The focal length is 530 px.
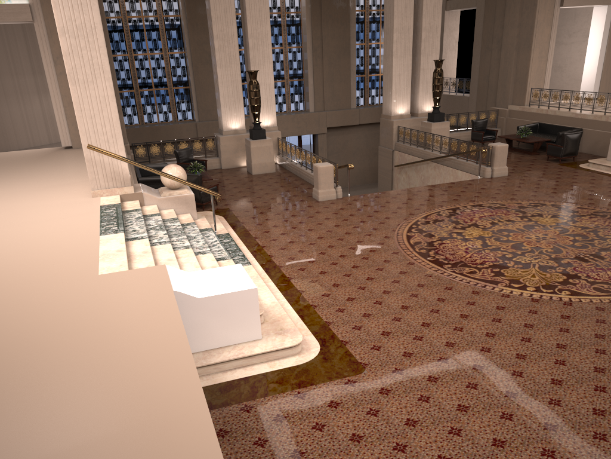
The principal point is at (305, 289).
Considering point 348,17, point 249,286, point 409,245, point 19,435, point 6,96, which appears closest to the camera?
point 19,435

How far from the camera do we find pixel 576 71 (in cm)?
2286

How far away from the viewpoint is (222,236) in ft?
32.2

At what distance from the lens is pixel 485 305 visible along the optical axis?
23.3 feet

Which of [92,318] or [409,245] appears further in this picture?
[409,245]

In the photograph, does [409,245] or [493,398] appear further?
[409,245]

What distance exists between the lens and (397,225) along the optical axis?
10457mm

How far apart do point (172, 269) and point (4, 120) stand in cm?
1853

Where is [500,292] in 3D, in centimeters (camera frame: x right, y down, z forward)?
(277, 4, 745)

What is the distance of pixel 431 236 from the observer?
9.78 meters

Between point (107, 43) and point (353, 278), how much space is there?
10.8m

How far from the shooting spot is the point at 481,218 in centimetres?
1063

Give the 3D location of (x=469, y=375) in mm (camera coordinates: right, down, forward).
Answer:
(1756, 911, 5636)

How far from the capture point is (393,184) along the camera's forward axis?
18.5m

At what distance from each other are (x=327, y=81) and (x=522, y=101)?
8605 mm

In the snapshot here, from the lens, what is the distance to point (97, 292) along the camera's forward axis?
18.6 ft

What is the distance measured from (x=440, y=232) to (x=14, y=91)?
1836cm

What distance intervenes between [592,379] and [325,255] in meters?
4.74

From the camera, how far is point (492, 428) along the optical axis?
4.84m

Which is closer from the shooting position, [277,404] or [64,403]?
[64,403]

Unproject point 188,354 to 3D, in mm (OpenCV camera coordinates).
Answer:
(-977, 542, 4403)

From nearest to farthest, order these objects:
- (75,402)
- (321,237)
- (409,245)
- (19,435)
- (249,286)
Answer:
(19,435)
(75,402)
(249,286)
(409,245)
(321,237)

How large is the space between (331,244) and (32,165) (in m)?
8.15
